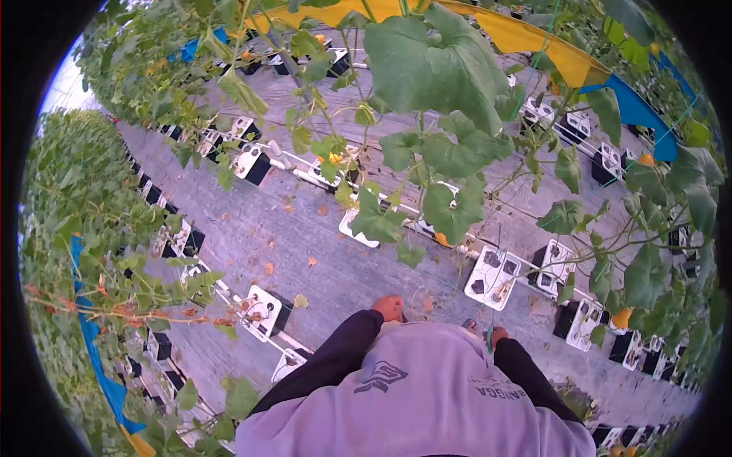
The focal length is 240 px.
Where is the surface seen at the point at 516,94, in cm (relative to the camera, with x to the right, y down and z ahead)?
(44.7, -46.4, 55.5)

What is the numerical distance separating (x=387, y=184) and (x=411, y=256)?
2.693 ft

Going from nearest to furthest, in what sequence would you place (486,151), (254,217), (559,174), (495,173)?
(486,151) < (559,174) < (495,173) < (254,217)

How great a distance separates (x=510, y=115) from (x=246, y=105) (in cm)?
73.4

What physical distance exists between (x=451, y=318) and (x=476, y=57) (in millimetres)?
1419

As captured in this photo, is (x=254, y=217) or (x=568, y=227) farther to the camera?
(x=254, y=217)

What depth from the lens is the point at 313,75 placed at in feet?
2.08

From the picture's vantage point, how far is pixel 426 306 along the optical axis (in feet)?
4.57

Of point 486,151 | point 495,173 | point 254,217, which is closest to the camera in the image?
point 486,151

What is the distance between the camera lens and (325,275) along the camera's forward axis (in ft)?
5.10

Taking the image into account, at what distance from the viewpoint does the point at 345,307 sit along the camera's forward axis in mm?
1448

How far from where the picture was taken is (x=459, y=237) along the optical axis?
0.65 m

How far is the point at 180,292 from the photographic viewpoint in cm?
93.4

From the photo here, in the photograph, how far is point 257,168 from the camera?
5.583 feet

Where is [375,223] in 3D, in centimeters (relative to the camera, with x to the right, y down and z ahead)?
(-0.5, -2.9, 47.7)

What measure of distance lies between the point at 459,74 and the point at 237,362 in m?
2.12

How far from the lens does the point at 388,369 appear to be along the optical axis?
28.3 cm

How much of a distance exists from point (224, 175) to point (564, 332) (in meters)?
2.67

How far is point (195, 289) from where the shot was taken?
99.7 centimetres

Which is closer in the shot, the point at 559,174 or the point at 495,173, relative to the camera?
the point at 559,174

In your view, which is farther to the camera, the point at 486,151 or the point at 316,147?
the point at 316,147

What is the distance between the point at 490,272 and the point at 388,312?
0.76 m

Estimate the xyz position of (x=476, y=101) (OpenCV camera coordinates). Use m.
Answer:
(0.102, -0.141, 0.197)
